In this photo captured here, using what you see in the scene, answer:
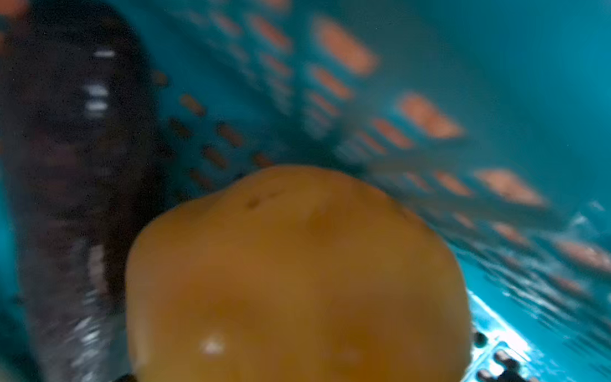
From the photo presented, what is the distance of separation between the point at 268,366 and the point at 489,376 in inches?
3.74

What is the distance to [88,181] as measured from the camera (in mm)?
97

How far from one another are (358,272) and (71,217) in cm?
7.4

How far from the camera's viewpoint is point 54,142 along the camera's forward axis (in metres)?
0.09

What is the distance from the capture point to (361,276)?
0.276 ft

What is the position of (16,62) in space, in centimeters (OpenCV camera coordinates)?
(-6.7, -2.8, 8.9)

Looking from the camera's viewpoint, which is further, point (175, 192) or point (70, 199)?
point (175, 192)

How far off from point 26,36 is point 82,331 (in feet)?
0.25

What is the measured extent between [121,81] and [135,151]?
1.8 cm

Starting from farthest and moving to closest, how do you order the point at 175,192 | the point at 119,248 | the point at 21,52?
the point at 175,192 → the point at 119,248 → the point at 21,52

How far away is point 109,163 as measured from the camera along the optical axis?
98mm

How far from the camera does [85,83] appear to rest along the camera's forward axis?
9.0 cm

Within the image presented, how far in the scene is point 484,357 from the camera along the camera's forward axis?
131 millimetres

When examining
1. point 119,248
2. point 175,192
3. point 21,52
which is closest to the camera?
point 21,52

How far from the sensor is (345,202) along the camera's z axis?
0.300 ft

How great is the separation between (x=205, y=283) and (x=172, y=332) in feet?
0.04

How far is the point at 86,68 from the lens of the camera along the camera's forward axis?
89 mm

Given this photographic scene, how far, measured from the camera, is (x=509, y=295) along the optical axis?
0.396 ft

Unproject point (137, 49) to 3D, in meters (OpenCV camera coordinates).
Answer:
(-0.044, -0.035, 0.099)

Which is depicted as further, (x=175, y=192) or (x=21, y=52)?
(x=175, y=192)

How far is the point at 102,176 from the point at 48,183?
1.2 cm

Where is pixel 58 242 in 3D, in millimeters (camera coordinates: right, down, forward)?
(-64, 12, 100)

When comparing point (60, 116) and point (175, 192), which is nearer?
point (60, 116)
